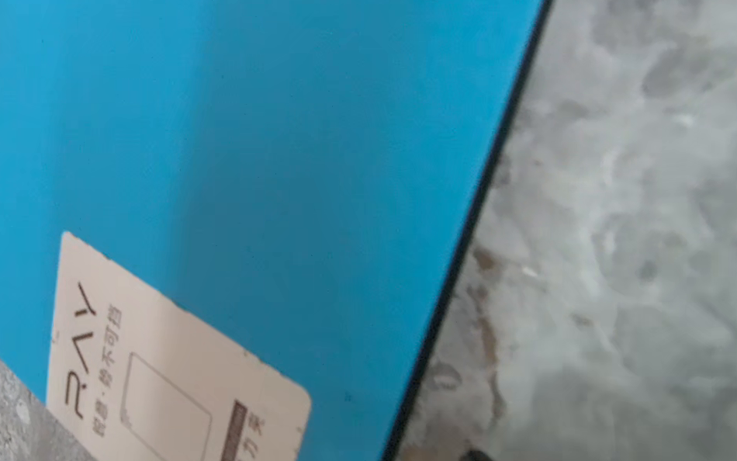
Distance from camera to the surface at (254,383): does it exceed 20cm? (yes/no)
no
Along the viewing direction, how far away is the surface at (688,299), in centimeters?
9.6
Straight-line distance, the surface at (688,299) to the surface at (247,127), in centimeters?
7.6
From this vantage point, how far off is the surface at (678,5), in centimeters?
8.7
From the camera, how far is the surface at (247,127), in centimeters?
10.2
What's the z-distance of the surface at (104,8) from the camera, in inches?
4.3
